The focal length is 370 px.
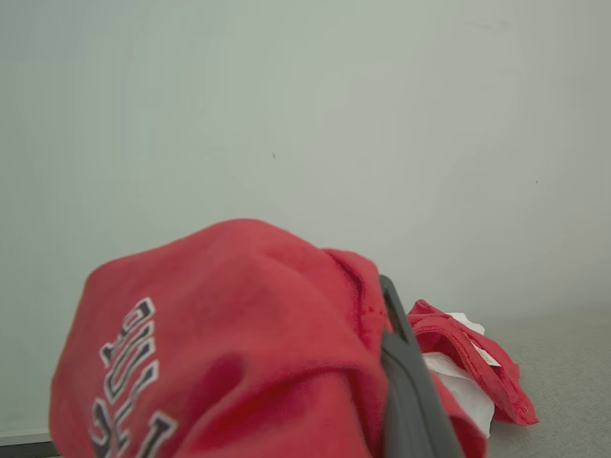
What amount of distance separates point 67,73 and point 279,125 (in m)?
0.328

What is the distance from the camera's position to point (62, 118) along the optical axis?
65.6 centimetres

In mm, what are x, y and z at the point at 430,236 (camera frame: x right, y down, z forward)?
(258, 14, 731)

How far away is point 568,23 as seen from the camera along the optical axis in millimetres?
651

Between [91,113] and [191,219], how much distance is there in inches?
8.69

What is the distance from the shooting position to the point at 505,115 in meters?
0.684

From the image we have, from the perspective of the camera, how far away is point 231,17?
0.634 metres

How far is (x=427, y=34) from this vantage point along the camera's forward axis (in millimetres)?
650

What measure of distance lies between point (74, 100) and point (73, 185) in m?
0.136

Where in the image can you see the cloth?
(232, 352)

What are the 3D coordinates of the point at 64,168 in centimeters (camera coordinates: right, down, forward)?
(-39.2, -9.6, 67.2)

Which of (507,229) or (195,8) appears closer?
(195,8)

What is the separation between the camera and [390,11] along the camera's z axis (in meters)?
0.640

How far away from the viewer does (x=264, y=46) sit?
2.118ft

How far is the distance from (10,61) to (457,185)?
772 mm

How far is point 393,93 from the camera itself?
669 millimetres
